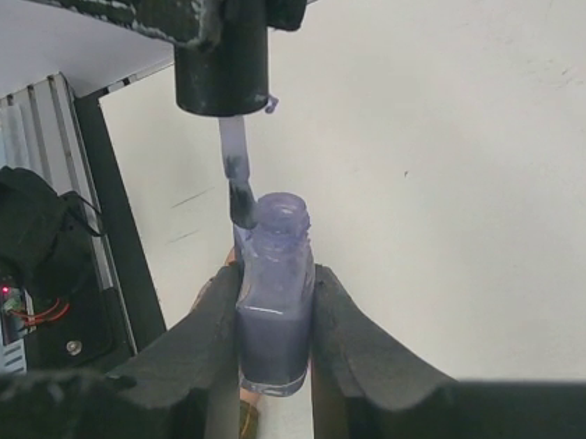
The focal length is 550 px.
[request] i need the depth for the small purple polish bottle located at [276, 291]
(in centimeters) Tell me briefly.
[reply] Close to 11.5 cm.
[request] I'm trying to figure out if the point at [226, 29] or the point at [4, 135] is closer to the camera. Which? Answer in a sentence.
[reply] The point at [226, 29] is nearer.
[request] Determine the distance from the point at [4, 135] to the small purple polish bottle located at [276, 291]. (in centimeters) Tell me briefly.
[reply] Around 67.7 cm.
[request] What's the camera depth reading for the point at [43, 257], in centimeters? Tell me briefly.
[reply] Approximately 45.5 cm.
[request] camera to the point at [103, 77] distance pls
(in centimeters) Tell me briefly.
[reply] 75.6 cm.
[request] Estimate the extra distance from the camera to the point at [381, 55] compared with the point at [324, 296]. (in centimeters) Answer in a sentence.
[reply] It's 51.1 cm farther away.
